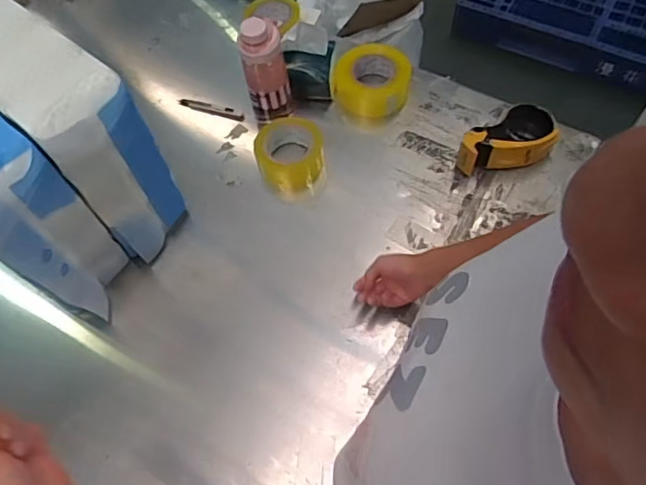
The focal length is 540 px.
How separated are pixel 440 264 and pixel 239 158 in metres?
0.44

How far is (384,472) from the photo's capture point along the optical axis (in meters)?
0.33

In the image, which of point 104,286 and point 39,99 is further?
point 104,286

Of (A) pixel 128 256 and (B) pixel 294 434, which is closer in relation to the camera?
(B) pixel 294 434

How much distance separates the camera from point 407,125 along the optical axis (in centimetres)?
99.3

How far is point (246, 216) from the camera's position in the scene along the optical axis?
3.068 ft

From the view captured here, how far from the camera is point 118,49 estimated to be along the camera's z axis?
1.16 metres

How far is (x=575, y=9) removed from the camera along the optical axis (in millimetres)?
1997

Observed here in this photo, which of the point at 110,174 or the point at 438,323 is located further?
the point at 110,174

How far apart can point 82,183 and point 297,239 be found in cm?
34.3

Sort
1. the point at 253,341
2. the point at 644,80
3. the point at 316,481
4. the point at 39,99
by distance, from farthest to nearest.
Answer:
the point at 644,80 → the point at 253,341 → the point at 316,481 → the point at 39,99

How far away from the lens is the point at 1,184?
2.016ft

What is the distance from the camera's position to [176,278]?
89.0 centimetres

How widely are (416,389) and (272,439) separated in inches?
18.58

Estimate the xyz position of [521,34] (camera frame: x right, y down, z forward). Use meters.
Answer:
(0.727, -0.762, 1.974)

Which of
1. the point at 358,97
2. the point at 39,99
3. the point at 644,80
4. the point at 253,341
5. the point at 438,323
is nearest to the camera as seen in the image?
the point at 438,323

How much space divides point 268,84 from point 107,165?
32.4 cm

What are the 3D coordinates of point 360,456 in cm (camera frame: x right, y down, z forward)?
(2.5, 14.2, 35.8)

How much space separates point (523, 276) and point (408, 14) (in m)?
1.11

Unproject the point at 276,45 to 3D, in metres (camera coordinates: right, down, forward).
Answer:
(-0.074, -0.311, 0.852)

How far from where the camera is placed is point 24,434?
46.9 centimetres

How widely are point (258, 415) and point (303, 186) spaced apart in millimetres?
391

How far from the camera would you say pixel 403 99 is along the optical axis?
987 mm
